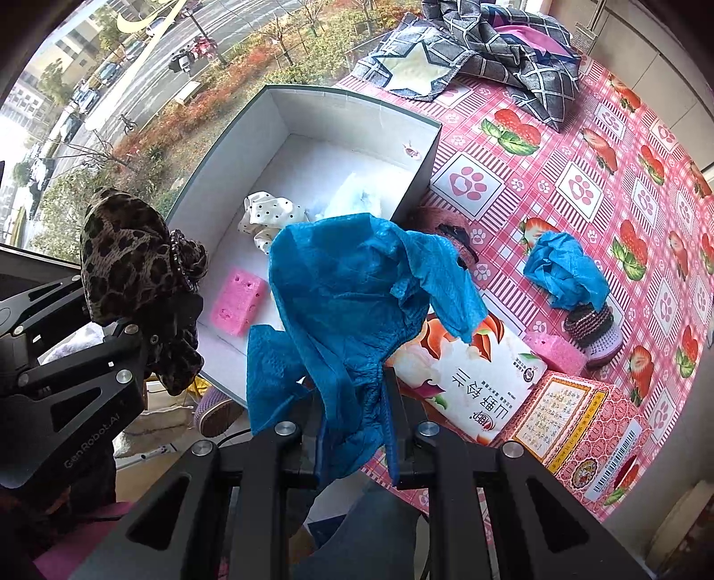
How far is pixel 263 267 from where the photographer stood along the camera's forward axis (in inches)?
11.77

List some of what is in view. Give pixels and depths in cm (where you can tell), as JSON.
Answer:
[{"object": "pink strawberry-print tablecloth", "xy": [580, 147]}, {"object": "box", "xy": [222, 147], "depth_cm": 22.8}, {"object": "red patterned carton", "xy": [585, 423]}, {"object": "white polka-dot scrunchie", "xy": [272, 217], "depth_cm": 24.5}, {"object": "star", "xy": [413, 69]}, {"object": "blue crinkled cloth", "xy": [352, 304], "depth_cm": 10.2}]

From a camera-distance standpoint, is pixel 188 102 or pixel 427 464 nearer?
pixel 427 464

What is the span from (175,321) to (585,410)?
0.802 feet

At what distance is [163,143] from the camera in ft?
6.600

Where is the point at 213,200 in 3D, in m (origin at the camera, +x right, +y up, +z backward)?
(-0.164, 0.117, -0.260)

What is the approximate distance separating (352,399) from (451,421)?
14.6 cm

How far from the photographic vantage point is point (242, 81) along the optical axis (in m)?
1.942

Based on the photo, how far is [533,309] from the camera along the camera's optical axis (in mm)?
260

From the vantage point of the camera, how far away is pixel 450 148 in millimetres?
290

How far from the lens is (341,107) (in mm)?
232

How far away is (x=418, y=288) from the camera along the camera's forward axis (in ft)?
0.333

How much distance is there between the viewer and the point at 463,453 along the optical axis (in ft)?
0.214

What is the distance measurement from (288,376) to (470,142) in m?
0.345

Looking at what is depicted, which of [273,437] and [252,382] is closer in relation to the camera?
[273,437]

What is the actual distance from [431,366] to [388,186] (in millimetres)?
203

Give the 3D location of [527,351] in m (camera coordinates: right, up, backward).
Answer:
(0.143, -0.040, -0.202)

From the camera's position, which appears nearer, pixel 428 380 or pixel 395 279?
pixel 395 279
